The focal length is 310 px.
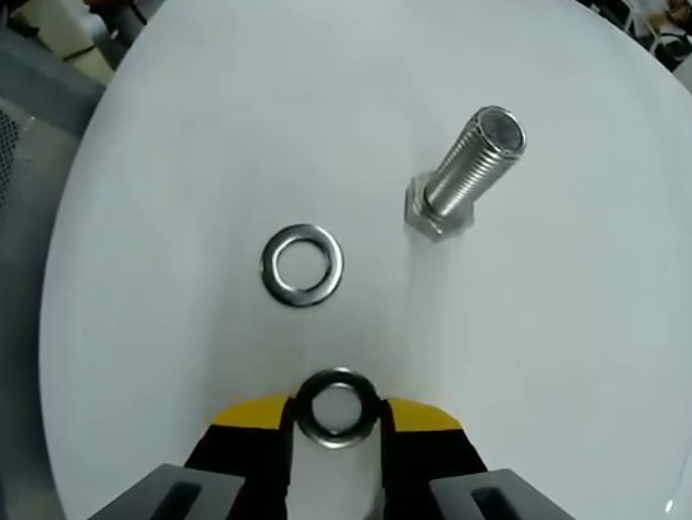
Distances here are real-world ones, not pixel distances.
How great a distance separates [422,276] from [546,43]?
0.26 m

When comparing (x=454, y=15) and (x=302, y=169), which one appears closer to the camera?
(x=302, y=169)

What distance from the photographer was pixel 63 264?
127mm

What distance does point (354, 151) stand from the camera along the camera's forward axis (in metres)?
0.15

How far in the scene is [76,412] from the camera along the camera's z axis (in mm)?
110

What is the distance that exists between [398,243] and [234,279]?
74 millimetres

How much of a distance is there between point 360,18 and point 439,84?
0.08 m

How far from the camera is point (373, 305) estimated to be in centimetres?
13.1

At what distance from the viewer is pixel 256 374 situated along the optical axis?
12.2 cm

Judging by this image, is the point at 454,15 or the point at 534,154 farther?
the point at 454,15

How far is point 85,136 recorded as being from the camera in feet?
0.48

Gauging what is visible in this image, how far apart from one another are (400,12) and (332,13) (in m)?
0.05

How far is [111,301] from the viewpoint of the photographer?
0.410 ft

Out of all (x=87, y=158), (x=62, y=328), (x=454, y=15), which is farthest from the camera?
(x=454, y=15)

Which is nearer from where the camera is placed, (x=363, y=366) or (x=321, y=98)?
(x=363, y=366)

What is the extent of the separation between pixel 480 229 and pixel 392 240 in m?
0.04

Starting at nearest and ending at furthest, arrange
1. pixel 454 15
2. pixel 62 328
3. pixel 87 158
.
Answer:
pixel 62 328 → pixel 87 158 → pixel 454 15

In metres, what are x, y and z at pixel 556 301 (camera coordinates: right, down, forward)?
(0.111, 0.021, 0.135)

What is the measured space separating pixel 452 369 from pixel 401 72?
16.4cm

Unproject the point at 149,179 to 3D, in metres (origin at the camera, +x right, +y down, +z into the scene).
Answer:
(-0.105, -0.044, 0.139)

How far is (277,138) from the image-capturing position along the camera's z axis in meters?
0.15

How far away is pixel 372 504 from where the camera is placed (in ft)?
0.36

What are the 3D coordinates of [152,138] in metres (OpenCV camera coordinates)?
(-0.110, -0.072, 0.145)
